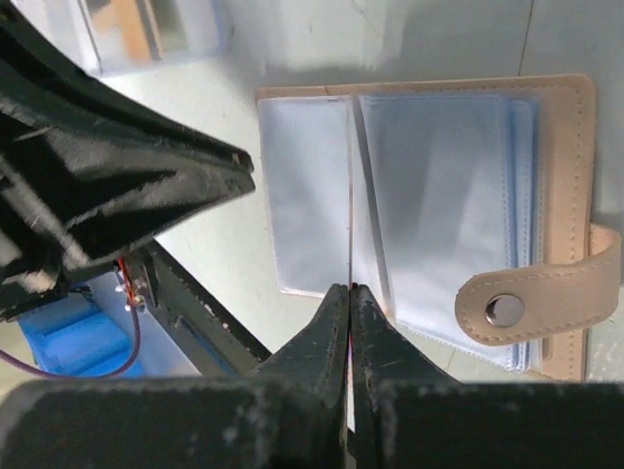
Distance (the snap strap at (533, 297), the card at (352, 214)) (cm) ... 9.6
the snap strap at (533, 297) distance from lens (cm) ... 11.8
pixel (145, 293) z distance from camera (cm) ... 53.6
